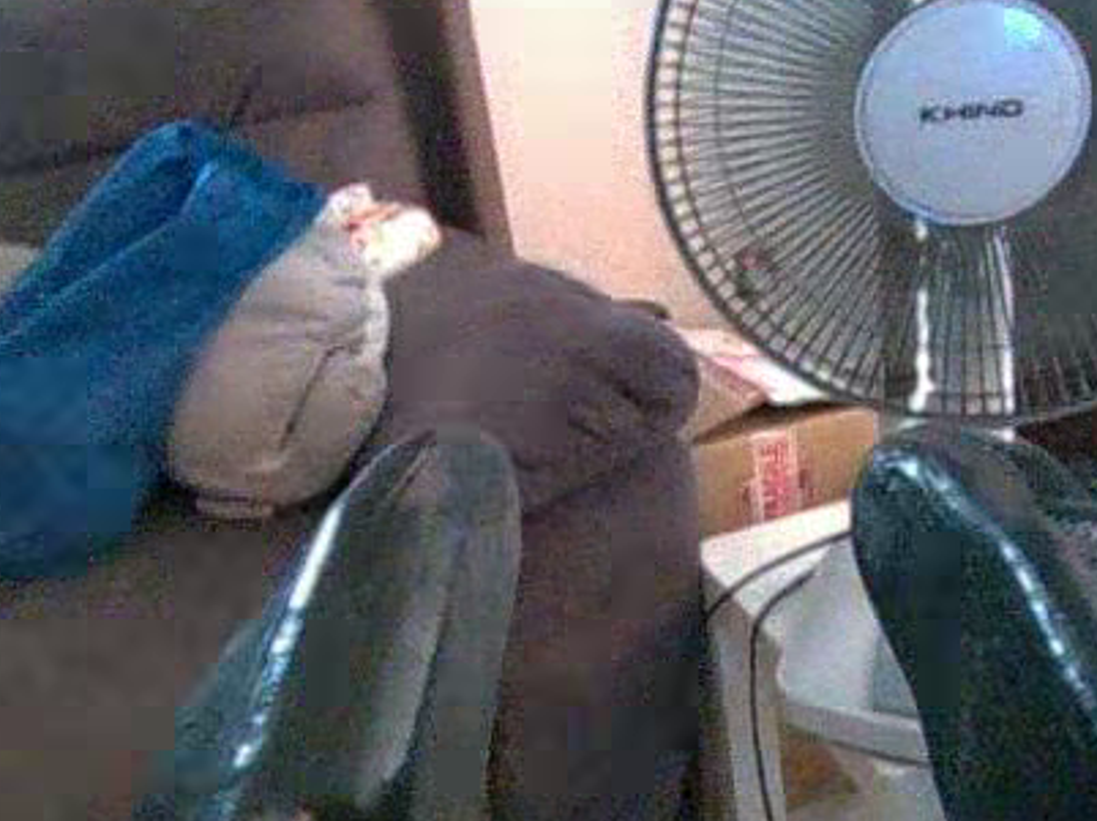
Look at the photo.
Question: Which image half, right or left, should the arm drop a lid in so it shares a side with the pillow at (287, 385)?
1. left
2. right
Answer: 1. left

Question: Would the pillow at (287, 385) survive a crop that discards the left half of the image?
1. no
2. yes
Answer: 1. no

